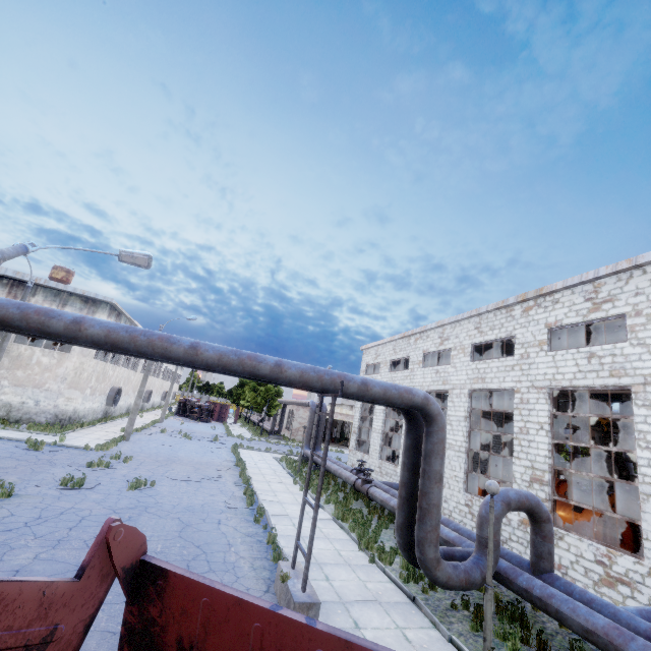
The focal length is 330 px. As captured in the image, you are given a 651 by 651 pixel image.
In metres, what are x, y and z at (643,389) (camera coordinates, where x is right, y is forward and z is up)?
(10.16, 10.41, -2.03)

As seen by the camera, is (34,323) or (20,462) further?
(20,462)

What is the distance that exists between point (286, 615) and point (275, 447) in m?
35.8

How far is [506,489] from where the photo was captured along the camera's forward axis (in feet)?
29.6

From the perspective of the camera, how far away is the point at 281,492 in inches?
675

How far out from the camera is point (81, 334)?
6.40 metres

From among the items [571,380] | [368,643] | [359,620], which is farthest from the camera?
[571,380]

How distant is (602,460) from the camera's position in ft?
53.3

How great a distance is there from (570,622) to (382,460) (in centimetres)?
1761

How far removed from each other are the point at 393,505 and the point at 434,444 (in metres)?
7.21

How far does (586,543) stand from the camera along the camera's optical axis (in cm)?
1084

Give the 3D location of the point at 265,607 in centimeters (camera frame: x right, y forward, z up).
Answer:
(-45, 245, -212)

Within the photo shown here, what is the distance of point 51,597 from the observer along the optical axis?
2.19 metres

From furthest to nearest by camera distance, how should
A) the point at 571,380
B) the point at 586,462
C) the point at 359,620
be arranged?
the point at 586,462, the point at 571,380, the point at 359,620

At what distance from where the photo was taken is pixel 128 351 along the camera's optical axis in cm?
672

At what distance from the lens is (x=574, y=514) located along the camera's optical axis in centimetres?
1405

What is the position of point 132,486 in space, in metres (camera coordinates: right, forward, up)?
(-7.92, 13.37, -6.62)

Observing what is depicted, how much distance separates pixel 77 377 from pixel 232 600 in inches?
1114

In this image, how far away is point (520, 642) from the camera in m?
7.61

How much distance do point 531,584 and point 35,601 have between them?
10.2 m

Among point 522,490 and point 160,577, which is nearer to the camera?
point 160,577

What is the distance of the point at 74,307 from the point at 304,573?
89.0ft
